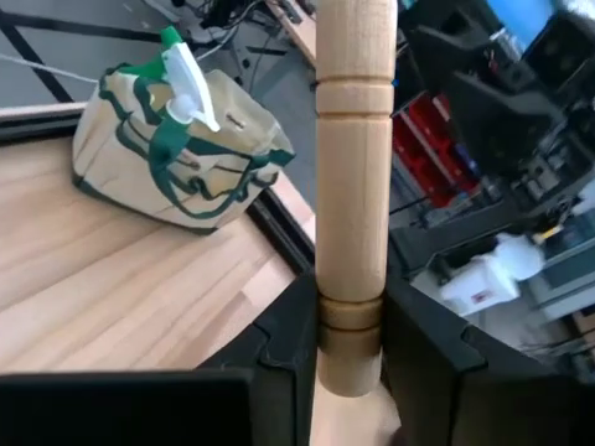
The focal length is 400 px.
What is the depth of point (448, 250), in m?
0.582
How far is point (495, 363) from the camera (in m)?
0.060
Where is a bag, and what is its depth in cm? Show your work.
Location: (187, 177)
Edge pixels: (85, 108), (277, 177)
Size in the image = √((277 - 85)² + (177 - 108)²) = 204 px
Real size ≈ 20.3 cm
Depth = focal length · real size / size in the image = 400 · 20.3 / 204 = 39.8 cm
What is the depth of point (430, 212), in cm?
446.6
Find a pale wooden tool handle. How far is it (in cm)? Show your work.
Location: (355, 36)
Edge pixels: (317, 198), (388, 198)
Size in the image = 388 - 317 = 71 px
Real size ≈ 1.6 cm
Depth = focal length · real size / size in the image = 400 · 1.6 / 71 = 9.0 cm
